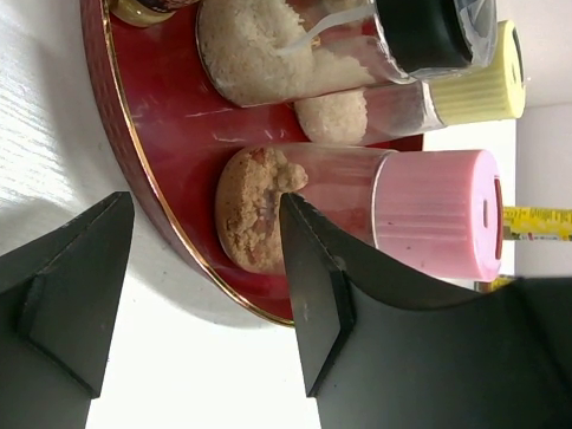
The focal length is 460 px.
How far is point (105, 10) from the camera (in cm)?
14.8
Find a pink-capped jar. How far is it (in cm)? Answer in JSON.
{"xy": [426, 207], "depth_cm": 15.5}
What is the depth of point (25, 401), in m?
0.074
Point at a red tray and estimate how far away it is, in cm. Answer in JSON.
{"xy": [174, 134], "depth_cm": 19.9}
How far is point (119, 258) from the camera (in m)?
0.136
